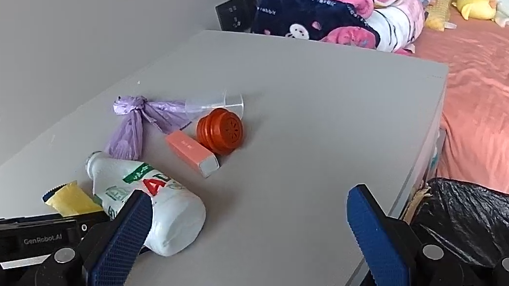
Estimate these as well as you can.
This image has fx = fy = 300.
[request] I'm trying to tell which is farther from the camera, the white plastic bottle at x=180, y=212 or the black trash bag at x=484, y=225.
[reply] black trash bag
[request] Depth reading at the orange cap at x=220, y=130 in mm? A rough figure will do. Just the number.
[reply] 275
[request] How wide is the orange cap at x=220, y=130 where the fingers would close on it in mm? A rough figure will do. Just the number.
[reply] 45
